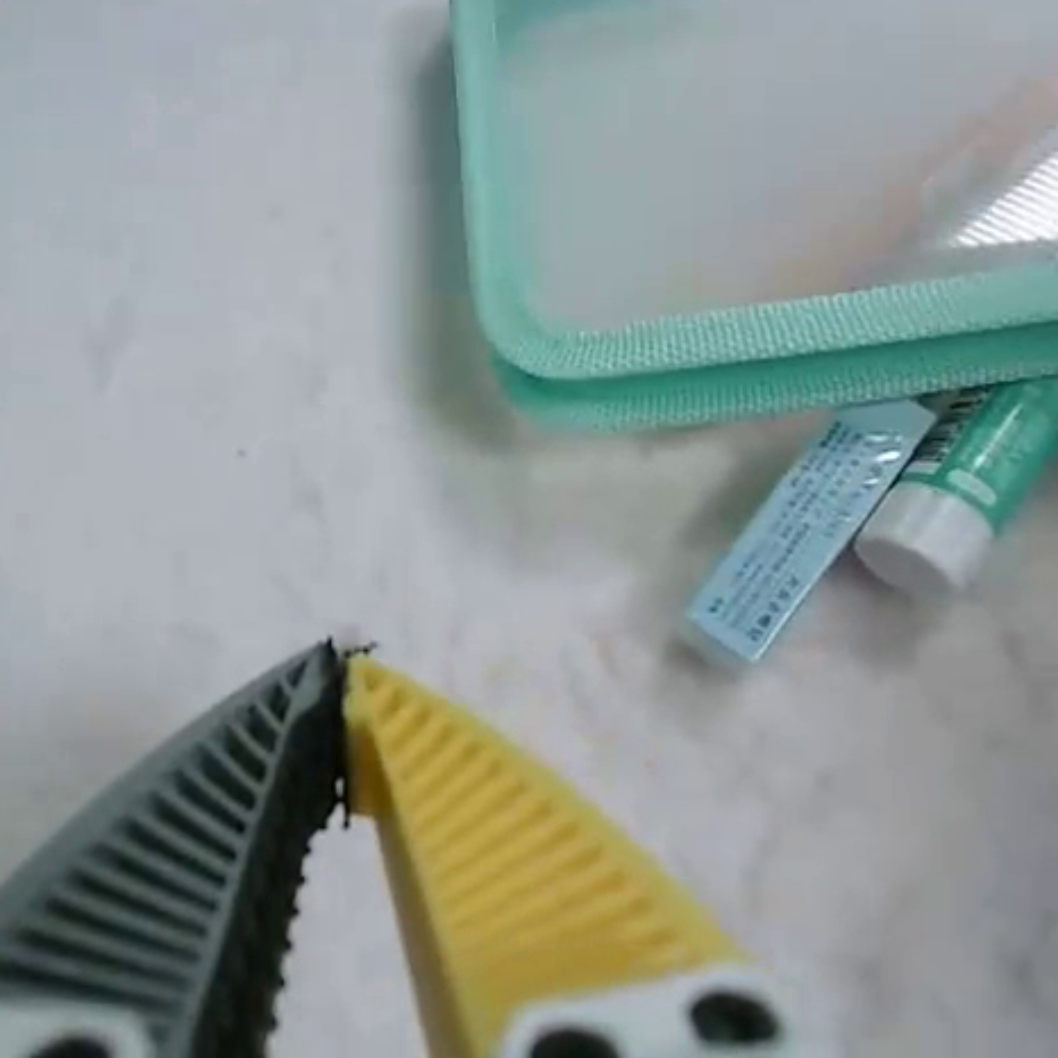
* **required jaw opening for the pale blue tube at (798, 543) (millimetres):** 15
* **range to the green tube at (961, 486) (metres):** 0.176
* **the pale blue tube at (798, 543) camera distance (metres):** 0.180
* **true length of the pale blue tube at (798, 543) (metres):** 0.058
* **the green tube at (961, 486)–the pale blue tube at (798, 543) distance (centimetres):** 2.8
